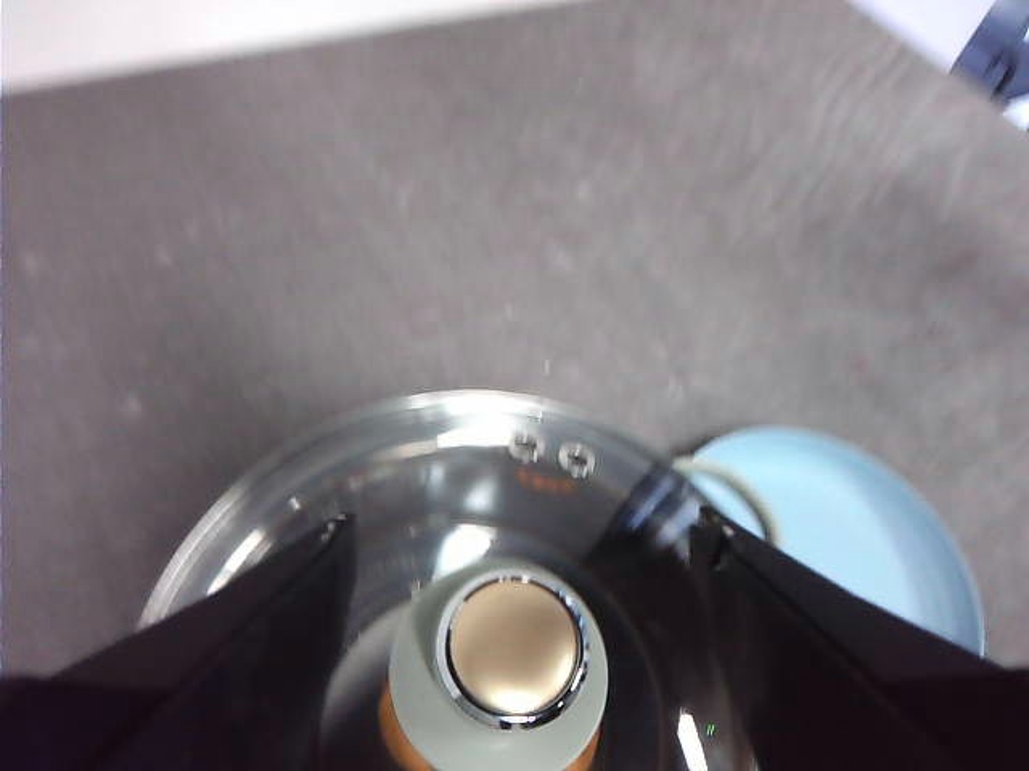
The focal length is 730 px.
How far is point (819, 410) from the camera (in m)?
0.526
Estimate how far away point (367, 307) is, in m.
0.513
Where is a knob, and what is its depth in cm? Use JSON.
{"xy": [515, 648], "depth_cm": 21.1}
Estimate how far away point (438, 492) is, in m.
0.324
